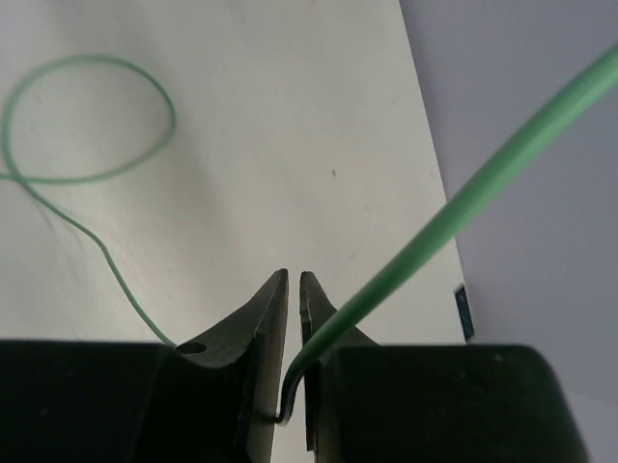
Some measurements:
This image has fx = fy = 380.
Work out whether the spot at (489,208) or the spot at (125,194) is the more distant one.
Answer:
The spot at (489,208).
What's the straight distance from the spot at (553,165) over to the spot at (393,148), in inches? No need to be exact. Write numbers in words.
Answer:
Eight inches.
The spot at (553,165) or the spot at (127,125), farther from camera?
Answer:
The spot at (553,165).
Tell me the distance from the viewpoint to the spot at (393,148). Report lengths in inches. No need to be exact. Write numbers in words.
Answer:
Twenty-one inches.
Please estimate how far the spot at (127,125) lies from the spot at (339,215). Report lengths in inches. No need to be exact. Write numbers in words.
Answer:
Ten inches.
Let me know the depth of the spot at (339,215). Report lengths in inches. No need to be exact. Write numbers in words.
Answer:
Nineteen inches.
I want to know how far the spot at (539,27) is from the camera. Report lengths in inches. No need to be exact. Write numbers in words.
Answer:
Eighteen inches.
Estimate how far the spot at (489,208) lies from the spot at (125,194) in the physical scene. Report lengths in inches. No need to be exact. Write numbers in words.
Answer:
Twenty inches.
